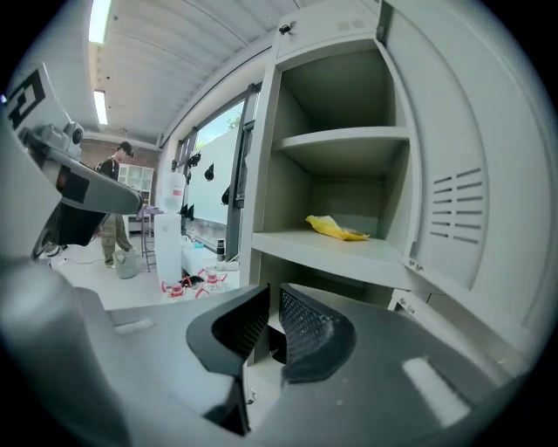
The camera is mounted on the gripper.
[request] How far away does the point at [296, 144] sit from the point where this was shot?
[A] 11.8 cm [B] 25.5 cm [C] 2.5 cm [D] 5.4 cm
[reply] B
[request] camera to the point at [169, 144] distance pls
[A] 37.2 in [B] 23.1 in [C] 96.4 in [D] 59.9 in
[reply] C
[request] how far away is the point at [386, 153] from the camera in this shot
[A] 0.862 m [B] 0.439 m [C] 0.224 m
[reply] C
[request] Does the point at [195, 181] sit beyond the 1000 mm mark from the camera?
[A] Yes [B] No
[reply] A
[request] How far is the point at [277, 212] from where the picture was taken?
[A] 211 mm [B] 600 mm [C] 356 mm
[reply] C
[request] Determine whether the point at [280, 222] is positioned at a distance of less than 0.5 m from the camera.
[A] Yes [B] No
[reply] A
